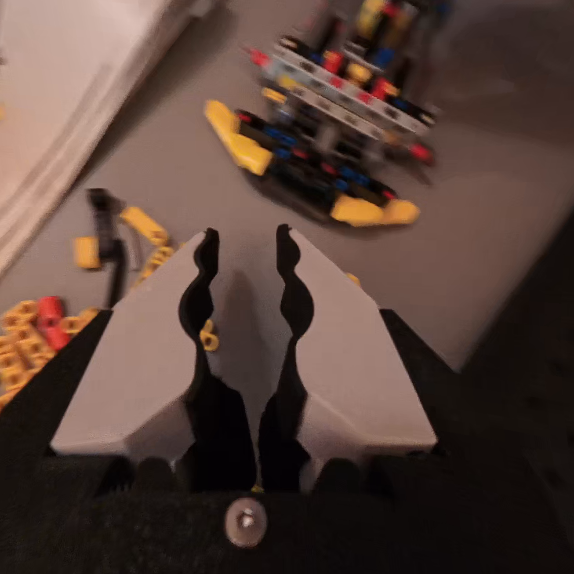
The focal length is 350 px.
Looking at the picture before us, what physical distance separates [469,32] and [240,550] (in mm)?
308

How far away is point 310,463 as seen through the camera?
16.9 centimetres

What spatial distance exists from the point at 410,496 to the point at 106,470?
0.163ft

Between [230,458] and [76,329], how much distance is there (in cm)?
9.1

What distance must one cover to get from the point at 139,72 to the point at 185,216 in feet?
0.245

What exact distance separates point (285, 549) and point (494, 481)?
3.7 cm

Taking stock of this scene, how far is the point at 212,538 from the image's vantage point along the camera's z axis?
1.90 inches

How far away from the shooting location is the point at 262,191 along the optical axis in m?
0.188

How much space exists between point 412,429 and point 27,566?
0.063m

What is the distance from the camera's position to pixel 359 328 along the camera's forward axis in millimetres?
92

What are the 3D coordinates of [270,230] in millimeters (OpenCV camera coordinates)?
(-10, -30, 186)

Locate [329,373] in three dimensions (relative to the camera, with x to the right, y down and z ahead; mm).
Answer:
(9, 19, 79)

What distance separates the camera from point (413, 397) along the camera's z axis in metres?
0.076

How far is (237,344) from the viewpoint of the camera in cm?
17.2

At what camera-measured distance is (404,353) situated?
86 millimetres

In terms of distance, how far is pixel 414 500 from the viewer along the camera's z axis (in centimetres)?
5.9

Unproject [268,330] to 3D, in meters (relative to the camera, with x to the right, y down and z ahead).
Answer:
(-0.011, 0.022, 0.177)

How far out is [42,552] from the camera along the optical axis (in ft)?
0.146
